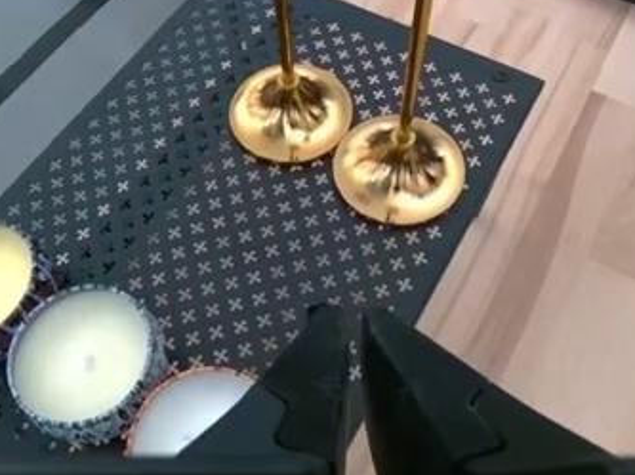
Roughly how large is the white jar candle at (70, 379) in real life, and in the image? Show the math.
Real size: about 5.9 cm
Opposite edges: (38, 424), (130, 298)
Apparent size = sqrt((130 - 38)^2 + (424 - 298)^2) = 156 px
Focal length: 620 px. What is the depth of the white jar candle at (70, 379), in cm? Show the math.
Distance from the camera = focal length * real size / apparent size = 620 * 5.9 / 156 = 23.4 cm
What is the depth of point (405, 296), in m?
0.291
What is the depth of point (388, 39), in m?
0.369
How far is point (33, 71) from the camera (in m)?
1.647
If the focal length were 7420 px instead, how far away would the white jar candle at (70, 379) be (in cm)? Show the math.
Distance from the camera = focal length * real size / apparent size = 7420 * 5.9 / 156 = 280.6 cm
